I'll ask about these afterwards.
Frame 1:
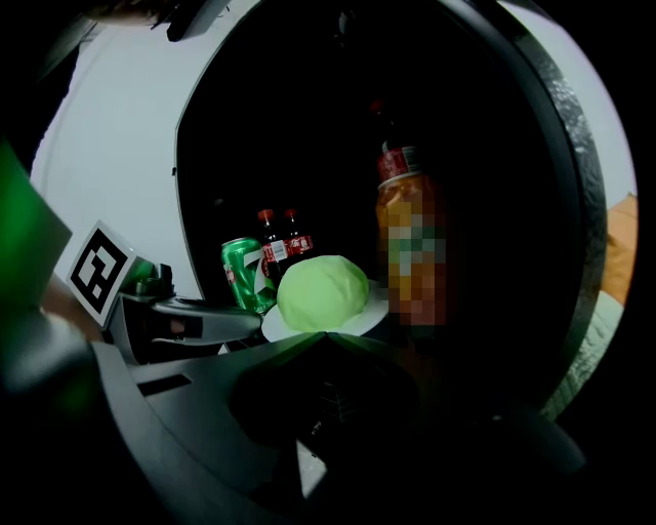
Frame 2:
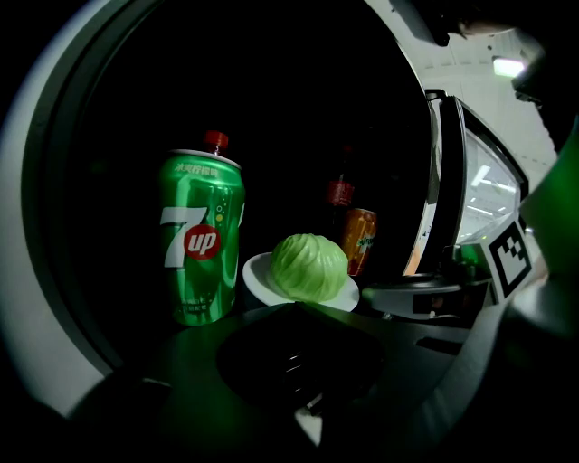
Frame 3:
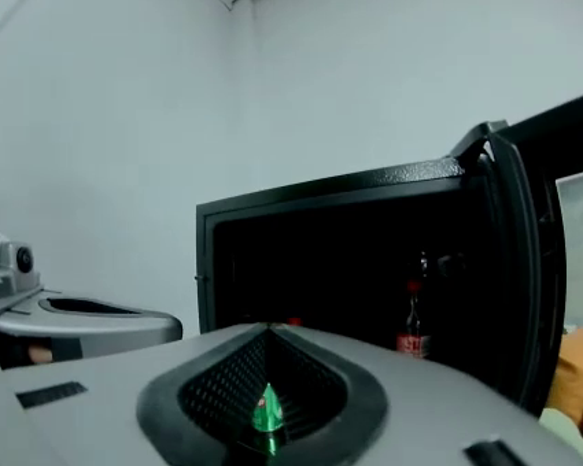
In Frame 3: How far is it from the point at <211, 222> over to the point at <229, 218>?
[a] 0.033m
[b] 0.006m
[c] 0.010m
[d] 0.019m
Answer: a
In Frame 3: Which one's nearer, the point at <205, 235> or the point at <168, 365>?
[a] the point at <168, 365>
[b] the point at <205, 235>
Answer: a
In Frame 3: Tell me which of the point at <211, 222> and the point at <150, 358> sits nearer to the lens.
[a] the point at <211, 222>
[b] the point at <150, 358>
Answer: b
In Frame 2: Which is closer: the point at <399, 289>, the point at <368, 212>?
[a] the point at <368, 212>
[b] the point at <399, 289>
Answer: b
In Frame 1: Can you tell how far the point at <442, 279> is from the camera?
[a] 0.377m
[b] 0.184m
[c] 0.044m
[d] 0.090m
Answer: d
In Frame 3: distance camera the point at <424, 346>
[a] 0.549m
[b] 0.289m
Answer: b
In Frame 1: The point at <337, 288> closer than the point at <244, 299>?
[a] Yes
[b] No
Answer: a
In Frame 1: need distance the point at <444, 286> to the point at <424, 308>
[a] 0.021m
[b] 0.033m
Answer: a
